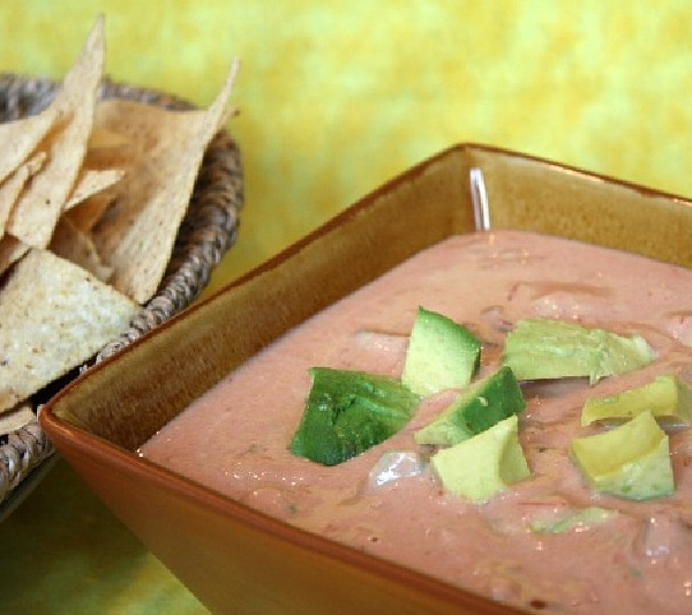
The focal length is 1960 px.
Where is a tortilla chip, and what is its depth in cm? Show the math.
Pixel: (153, 186)
Opposite edges: (123, 292), (234, 66)
Apparent span = √((234 − 123)² + (292 − 66)²) = 252 px
Physical span ≈ 6.1 cm
Distance = focal length × physical span / apparent span = 1960 × 6.1 / 252 = 47.4 cm
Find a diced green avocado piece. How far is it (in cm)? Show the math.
Pixel: (571, 351)
Opposite edges: (505, 347), (654, 354)
Apparent span = √((654 − 505)² + (354 − 347)²) = 149 px
Physical span ≈ 2.9 cm
Distance = focal length × physical span / apparent span = 1960 × 2.9 / 149 = 38.1 cm
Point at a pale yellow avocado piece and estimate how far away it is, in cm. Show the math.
Pixel: (627, 459)
Opposite edges: (572, 454), (670, 464)
Apparent span = √((670 − 572)² + (464 − 454)²) = 99 px
Physical span ≈ 1.7 cm
Distance = focal length × physical span / apparent span = 1960 × 1.7 / 99 = 33.7 cm
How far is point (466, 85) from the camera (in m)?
0.565
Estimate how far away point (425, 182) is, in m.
0.455
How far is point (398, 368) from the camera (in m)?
0.387
